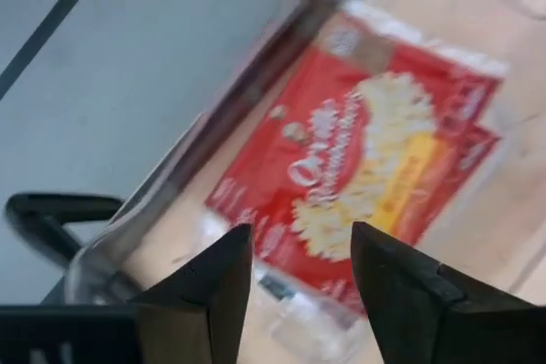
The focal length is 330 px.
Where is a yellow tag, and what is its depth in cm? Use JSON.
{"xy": [423, 145], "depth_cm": 19.5}
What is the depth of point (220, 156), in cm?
25.3
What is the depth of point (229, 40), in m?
1.12
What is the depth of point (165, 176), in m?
0.25
